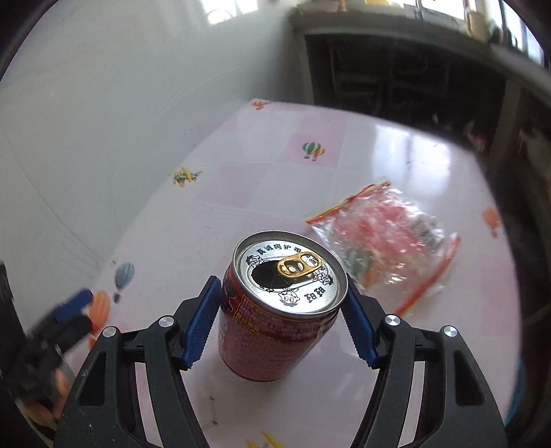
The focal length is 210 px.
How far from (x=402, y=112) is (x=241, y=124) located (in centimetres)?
110.0

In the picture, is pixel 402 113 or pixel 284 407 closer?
pixel 284 407

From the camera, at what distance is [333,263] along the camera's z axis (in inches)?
4.50

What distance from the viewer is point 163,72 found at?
28.9 cm

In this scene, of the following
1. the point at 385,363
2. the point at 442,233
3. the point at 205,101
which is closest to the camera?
the point at 385,363

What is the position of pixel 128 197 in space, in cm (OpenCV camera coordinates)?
(-28.1, -5.6, 31.4)

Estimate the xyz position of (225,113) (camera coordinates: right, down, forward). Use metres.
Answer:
(-0.150, -0.306, 0.495)

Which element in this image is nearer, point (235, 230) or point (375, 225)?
point (375, 225)

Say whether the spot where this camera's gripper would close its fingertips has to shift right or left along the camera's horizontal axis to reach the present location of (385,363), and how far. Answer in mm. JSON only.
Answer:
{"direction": "right", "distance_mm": 37}

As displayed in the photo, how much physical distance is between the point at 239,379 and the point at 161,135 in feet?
1.395

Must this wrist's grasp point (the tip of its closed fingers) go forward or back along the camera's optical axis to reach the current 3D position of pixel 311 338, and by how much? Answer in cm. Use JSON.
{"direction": "back", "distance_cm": 3.0}

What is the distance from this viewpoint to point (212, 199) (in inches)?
11.83

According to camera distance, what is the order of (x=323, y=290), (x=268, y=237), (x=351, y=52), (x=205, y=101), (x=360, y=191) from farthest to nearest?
1. (x=351, y=52)
2. (x=205, y=101)
3. (x=360, y=191)
4. (x=268, y=237)
5. (x=323, y=290)

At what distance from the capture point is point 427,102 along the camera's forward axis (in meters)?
0.843

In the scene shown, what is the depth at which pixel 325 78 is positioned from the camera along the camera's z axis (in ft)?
3.315

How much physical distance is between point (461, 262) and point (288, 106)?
1.618ft

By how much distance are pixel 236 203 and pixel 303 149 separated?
14.7cm

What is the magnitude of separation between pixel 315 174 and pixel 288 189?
0.047 metres

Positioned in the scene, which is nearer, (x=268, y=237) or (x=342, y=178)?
(x=268, y=237)

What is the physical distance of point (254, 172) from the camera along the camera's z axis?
0.321 m

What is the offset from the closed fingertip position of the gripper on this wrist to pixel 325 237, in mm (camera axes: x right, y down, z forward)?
(46, -26, 96)

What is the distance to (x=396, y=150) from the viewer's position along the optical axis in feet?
0.984

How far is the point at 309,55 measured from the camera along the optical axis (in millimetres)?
771

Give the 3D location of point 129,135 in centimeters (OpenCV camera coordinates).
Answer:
(-27.2, -16.5, 28.1)

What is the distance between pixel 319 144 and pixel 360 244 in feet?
0.672

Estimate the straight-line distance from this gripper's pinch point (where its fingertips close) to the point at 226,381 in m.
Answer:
0.114

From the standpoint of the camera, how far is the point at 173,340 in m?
0.069
